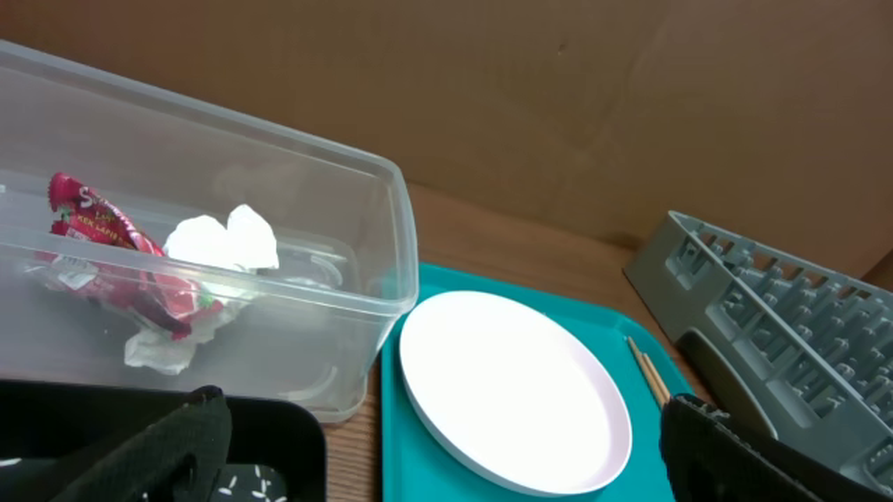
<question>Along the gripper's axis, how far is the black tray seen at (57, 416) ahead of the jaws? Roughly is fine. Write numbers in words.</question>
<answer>seventy-one millimetres</answer>
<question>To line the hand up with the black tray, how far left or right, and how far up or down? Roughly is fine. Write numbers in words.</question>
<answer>left: one hundred sixty-six millimetres and down: seventy-five millimetres</answer>
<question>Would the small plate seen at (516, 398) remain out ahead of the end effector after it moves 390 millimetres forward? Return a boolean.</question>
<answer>false</answer>
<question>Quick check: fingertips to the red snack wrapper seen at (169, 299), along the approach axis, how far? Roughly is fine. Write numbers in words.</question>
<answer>one hundred one millimetres</answer>
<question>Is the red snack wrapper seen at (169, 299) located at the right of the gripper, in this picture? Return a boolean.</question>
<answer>false</answer>
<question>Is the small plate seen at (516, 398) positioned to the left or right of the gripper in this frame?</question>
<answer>right</answer>
